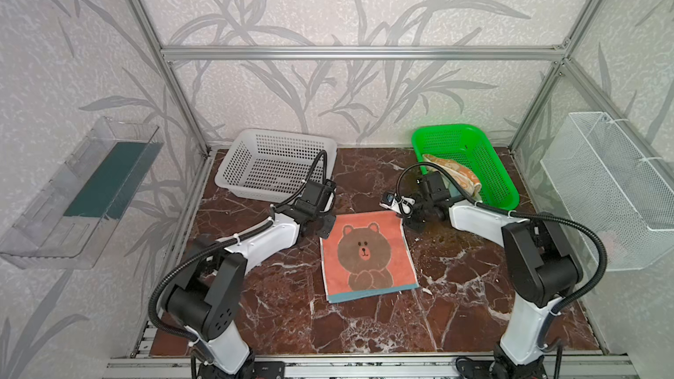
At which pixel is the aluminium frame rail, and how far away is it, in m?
(168, 53), 0.959 m
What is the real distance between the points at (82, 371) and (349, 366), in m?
0.591
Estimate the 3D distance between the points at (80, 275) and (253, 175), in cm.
55.4
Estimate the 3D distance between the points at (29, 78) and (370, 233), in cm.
83.6
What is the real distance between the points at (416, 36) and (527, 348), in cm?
82.4
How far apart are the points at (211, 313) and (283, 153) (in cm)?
78.0
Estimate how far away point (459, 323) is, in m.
0.844
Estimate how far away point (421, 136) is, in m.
1.192
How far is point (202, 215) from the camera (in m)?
1.054
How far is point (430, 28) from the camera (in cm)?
94.0
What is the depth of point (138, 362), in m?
0.817
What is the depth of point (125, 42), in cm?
84.4
